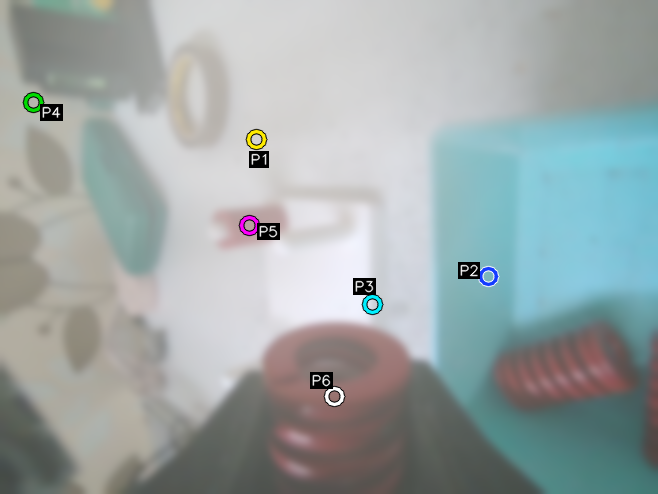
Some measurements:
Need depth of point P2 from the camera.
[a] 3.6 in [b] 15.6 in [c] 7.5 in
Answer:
c
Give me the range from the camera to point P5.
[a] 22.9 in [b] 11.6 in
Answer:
b
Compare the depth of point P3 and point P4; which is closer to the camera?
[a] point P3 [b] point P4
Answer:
a
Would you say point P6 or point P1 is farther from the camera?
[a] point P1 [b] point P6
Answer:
a
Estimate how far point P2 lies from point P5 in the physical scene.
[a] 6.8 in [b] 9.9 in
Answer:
a
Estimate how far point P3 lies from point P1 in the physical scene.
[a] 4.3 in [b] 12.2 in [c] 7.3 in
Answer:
c
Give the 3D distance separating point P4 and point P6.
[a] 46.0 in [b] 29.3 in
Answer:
b
